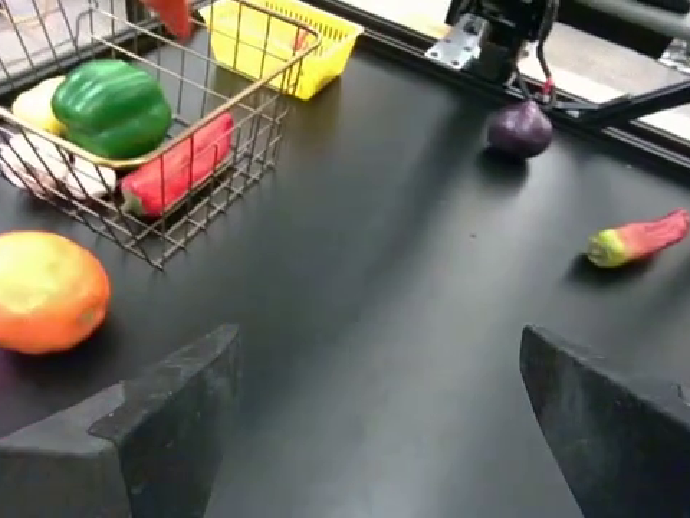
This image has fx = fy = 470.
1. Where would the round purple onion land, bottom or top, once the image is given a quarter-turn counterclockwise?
top
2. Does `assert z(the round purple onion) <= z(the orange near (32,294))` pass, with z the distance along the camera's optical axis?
no
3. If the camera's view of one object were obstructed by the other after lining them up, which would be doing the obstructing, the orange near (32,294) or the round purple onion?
the orange
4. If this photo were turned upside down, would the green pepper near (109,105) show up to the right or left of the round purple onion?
right
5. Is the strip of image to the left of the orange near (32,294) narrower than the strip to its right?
yes
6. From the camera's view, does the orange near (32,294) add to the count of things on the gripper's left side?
yes
